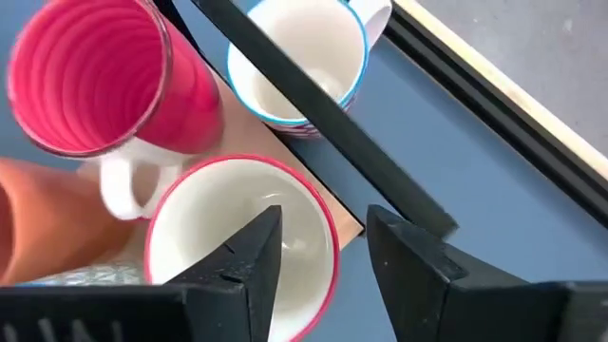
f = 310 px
Turn the image a quarter turn anticlockwise: which of the orange mug at 62,234 or the white handle at 117,169 is then nearer the left-hand edge?
The white handle
Hit the orange mug at 62,234 sideways toward the farthest side edge of the frame. Which way is that, right or left?
Right
After mirroring the image top-to-bottom, which would appear higher, the white handle at 117,169 or the orange mug at 62,234?
The orange mug
Which half of a non-mirrored copy of this photo contains the white handle at 117,169, right or left?
Left
